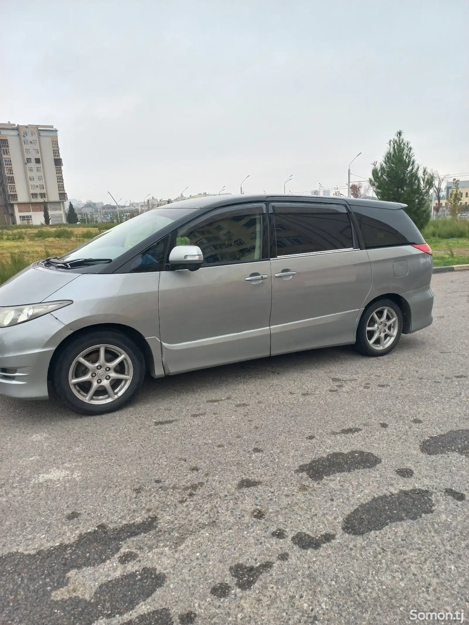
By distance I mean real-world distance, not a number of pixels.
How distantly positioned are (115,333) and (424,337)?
4.14 meters

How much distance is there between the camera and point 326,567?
2.11 meters

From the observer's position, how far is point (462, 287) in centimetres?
984

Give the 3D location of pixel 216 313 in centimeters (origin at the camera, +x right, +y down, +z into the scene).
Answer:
(-16, 1, 415)

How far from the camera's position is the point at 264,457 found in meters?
3.09

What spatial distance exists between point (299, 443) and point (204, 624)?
1582 mm

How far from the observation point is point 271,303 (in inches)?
174

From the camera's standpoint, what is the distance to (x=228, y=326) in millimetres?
4242

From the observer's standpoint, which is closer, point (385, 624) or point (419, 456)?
point (385, 624)

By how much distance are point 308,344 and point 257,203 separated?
1518 millimetres

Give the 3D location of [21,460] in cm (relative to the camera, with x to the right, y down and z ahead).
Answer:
(-146, 102, 317)

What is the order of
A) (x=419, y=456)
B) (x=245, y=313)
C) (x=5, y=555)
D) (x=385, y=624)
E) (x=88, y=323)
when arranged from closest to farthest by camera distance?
(x=385, y=624) → (x=5, y=555) → (x=419, y=456) → (x=88, y=323) → (x=245, y=313)

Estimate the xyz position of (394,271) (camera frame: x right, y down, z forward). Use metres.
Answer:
(1.79, -0.46, 5.16)

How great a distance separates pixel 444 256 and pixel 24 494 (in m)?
14.9

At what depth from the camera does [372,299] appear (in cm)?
510

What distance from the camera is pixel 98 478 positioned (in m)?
2.89

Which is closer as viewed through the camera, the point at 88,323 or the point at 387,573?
the point at 387,573

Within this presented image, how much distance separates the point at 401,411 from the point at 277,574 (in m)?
2.08

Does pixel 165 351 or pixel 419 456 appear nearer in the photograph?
pixel 419 456

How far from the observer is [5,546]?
2.32m

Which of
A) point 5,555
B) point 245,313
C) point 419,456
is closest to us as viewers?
point 5,555

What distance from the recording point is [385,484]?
2.74 metres

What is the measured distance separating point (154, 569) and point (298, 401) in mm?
2154
